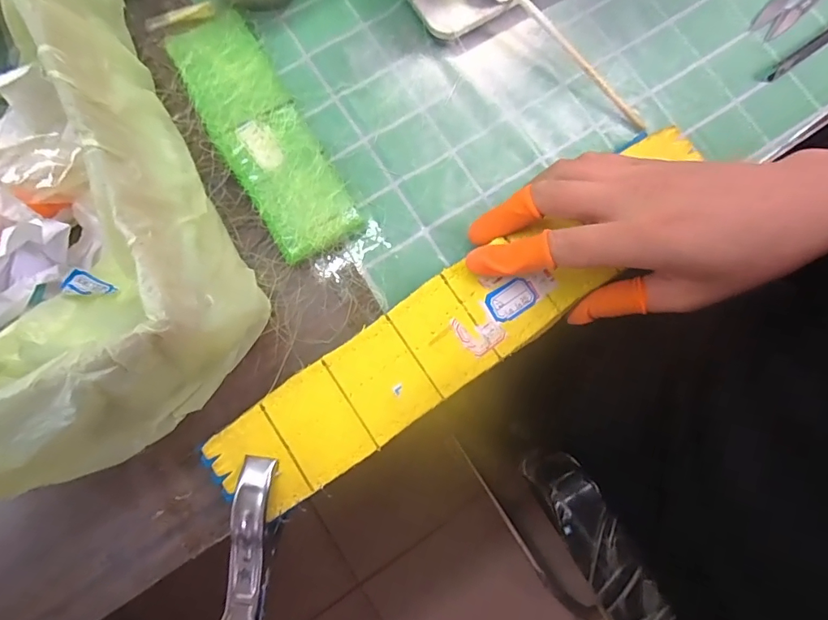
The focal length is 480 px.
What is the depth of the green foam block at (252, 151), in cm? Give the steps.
Opposite edges: (197, 26), (330, 248)
Real size ≈ 17.3 cm
Apparent size = √((330 - 197)² + (248 - 26)²) = 259 px
Distance = focal length × real size / apparent size = 480 × 17.3 / 259 = 32.1 cm
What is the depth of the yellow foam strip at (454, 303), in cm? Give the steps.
Opposite edges: (226, 490), (701, 156)
Real size ≈ 34.5 cm
Apparent size = √((701 - 226)² + (490 - 156)²) = 581 px
Distance = focal length × real size / apparent size = 480 × 34.5 / 581 = 28.5 cm
